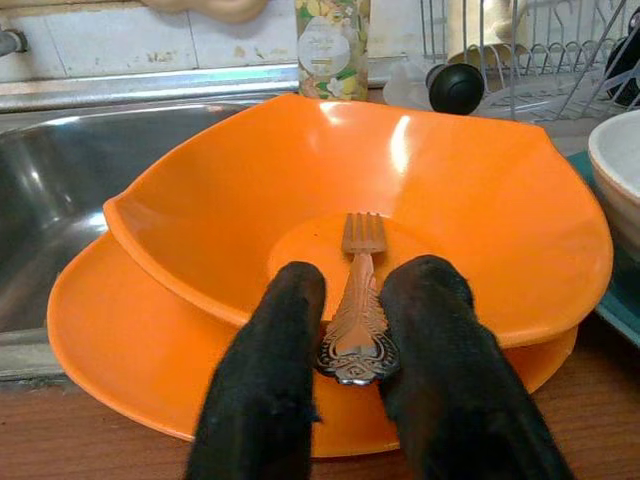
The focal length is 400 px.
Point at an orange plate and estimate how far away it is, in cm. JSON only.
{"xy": [254, 195], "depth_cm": 22.7}
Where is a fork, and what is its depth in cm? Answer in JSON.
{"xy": [356, 352], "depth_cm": 8.8}
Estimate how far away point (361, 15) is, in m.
0.416
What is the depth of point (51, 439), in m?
0.150
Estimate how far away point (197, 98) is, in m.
0.526
